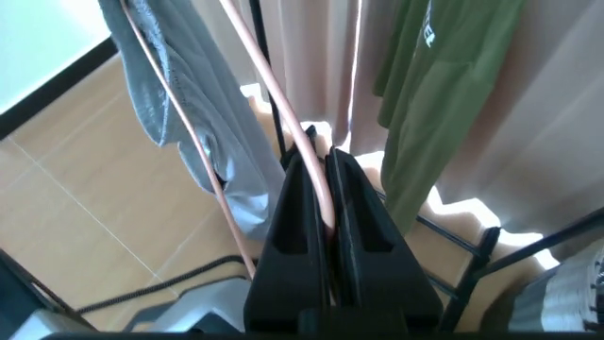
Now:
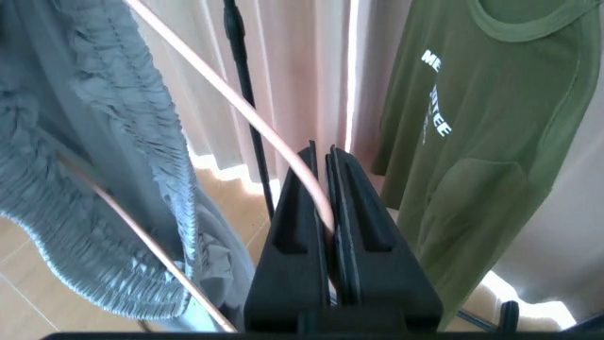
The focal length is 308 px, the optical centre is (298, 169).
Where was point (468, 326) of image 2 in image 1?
[449, 247]
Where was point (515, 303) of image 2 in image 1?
[497, 231]
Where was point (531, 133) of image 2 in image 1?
[482, 30]
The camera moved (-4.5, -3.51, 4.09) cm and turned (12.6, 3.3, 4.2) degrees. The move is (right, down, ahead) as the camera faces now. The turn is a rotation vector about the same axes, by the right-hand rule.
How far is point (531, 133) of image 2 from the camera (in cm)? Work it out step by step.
In image 1: (482, 30)
Lens distortion: small
With the camera's turn undone = (482, 30) rotated by (-12.6, -3.3, -4.2) degrees = (439, 97)
Parallax in x = 439 − 531 = -92 px
Pixels from centre = 439 − 298 = 141 px
Depth = (focal length × move right − pixels from centre × move ahead) / parallax = (308 × (-4.5) − 141 × 4.09) / (-92) = (-1386 − 576.69) / (-92) = -1962.69 / (-92) = 21.3 cm
